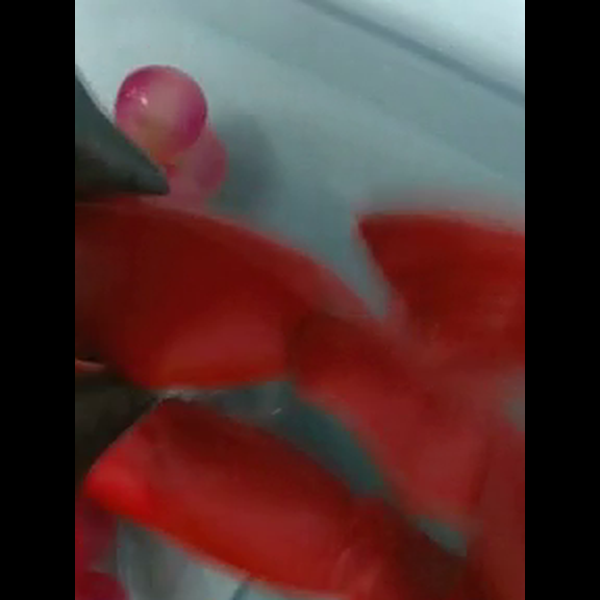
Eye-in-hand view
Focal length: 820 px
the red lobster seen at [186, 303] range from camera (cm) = 11.1
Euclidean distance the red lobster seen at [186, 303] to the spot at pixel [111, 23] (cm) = 11.3
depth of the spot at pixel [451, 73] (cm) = 16.0
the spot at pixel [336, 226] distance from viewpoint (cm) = 16.4
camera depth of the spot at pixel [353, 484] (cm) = 13.6
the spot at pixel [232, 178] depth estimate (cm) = 17.5
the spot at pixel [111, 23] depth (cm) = 19.6
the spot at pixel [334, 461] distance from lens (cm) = 13.9
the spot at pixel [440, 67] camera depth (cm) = 16.1
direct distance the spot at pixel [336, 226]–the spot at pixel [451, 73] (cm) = 3.7
